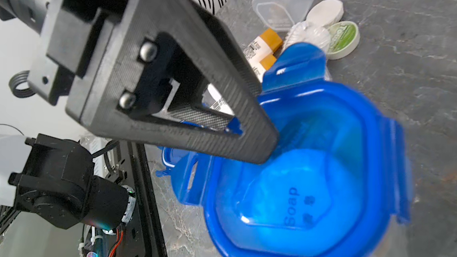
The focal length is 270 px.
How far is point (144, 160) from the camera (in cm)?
46.4
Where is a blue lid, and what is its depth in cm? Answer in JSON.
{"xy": [299, 214], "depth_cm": 10.5}
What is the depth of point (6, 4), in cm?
14.5
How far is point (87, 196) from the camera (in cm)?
34.5
